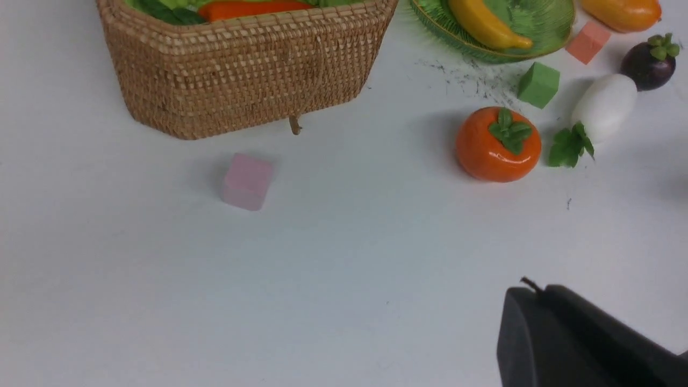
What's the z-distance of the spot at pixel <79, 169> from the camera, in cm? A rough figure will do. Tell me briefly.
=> 44 cm from the camera.
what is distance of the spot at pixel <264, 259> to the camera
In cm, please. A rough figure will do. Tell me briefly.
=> Looks like 44 cm.
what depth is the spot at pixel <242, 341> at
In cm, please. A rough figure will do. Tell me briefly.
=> Approximately 40 cm.
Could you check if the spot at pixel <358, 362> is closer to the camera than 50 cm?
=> yes
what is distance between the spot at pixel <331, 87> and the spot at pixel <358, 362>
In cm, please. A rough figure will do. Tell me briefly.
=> Just about 27 cm.
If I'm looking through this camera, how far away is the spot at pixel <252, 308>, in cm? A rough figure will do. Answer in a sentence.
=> It's about 42 cm away.
